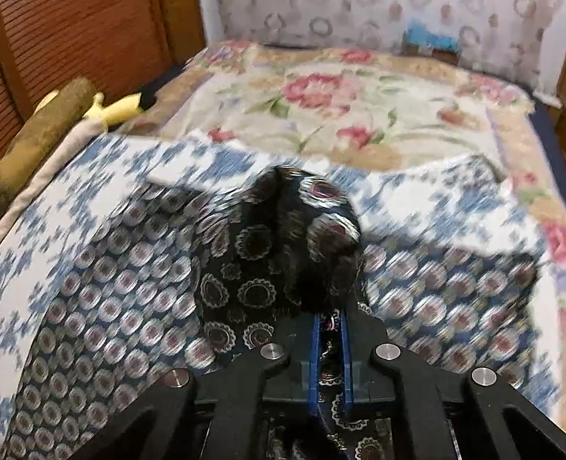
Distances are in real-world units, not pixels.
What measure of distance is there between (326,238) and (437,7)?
75.89 inches

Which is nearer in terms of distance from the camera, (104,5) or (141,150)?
(141,150)

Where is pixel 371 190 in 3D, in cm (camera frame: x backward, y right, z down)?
(-25.5, 7.4, -3.3)

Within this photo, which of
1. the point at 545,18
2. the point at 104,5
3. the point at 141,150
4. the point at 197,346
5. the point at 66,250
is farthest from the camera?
the point at 545,18

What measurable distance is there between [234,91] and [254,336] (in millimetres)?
1042

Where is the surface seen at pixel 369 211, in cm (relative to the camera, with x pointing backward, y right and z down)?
(-23.6, 6.6, -1.4)

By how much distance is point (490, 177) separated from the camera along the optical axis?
0.585m

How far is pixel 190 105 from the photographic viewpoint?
95.9cm

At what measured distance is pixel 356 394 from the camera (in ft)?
0.241

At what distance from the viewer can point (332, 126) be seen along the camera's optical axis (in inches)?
31.88

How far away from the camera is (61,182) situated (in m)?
0.351

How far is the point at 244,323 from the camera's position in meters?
0.152

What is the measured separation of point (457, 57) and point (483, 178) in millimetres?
1170

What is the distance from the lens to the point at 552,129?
0.766 m

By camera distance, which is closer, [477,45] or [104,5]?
[104,5]

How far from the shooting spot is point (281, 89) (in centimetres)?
100.3

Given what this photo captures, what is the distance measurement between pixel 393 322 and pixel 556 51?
2084 millimetres

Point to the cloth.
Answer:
(279,252)
